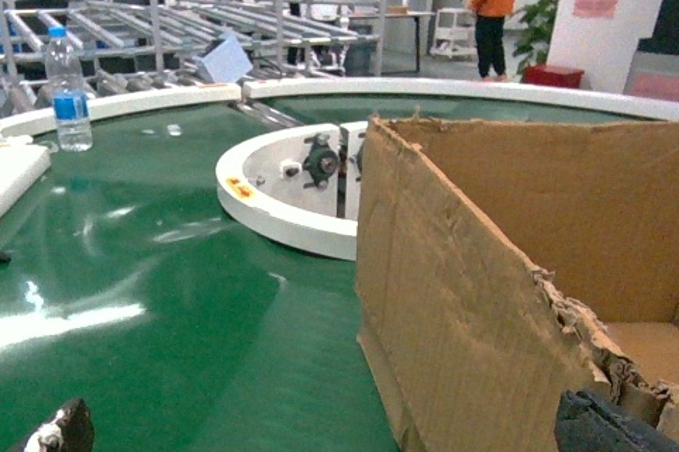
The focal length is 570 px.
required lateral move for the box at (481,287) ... right
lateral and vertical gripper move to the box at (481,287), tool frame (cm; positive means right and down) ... (7.8, 5.4)
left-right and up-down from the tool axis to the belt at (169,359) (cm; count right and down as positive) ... (-10.4, 23.8)
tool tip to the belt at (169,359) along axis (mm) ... 323
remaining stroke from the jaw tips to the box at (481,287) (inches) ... 5.3
